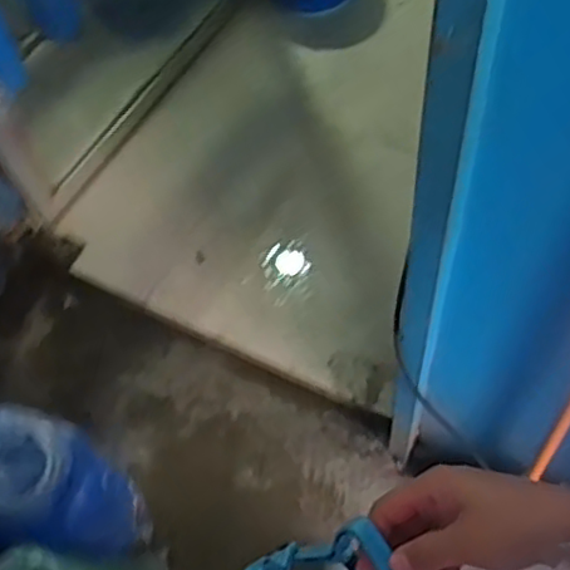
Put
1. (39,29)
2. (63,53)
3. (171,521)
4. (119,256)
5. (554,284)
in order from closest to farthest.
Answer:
(554,284) < (171,521) < (119,256) < (39,29) < (63,53)

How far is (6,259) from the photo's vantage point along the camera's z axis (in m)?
1.670

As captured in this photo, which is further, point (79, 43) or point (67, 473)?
point (79, 43)

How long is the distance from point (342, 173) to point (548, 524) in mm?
1458

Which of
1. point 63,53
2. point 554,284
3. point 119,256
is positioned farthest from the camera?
point 63,53

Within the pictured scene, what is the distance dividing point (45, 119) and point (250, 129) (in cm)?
66.5

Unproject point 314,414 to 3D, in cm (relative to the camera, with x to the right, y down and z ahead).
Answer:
(6.2, 26.4, 148.7)

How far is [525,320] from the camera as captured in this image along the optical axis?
0.860 m

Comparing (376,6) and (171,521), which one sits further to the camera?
(376,6)

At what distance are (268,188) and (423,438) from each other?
0.722m

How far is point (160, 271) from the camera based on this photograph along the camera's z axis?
1.650 m

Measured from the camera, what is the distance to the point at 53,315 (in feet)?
5.337

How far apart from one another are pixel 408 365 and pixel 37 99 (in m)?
1.498

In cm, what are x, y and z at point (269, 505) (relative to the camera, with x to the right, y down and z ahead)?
(-2.8, 42.1, 140.2)

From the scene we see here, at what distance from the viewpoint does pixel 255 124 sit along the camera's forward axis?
1.793m

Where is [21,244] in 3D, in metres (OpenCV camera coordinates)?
(-0.573, -0.087, 1.694)

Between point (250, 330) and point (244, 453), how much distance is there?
10.27 inches

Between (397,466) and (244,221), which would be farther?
(244,221)

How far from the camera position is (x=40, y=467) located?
105.7 centimetres

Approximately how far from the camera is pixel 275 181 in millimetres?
1795

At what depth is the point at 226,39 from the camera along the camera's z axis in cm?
188.1

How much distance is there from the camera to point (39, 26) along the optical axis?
6.045 ft

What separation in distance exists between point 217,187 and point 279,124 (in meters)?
0.222
